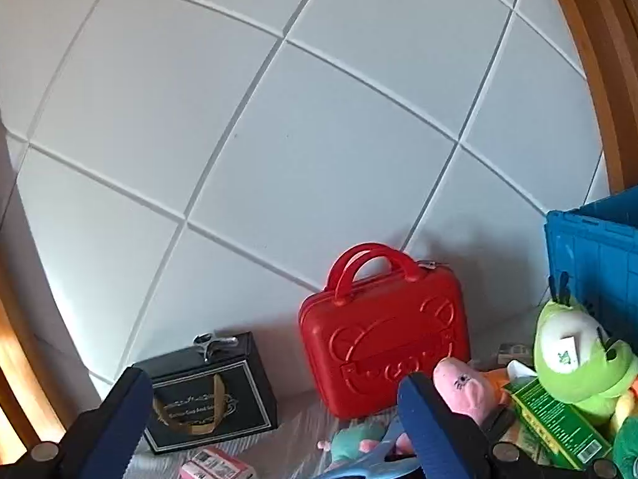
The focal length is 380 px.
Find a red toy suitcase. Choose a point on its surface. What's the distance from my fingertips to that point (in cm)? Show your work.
Where the fingertips would meet: at (270, 372), depth ≈ 13.1 cm
Red toy suitcase: at (382, 337), depth ≈ 61.2 cm
Forward = object depth − fingertip depth = 61.2 − 13.1 = 48.1 cm
Right of the fingertips ≈ 18.4 cm
Down from the fingertips ≈ 7.3 cm
Total distance = √(forward² + right² + down²) = √(48.1² + 18.4² + 7.3²) = 52.0 cm
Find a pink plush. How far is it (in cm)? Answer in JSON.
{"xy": [467, 393], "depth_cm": 44.1}
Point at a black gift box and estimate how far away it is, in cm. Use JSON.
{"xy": [210, 399], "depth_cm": 69.7}
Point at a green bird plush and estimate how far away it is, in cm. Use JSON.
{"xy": [579, 361], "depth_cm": 29.2}
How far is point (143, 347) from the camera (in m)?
0.802
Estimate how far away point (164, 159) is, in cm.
71.6
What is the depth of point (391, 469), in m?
0.337
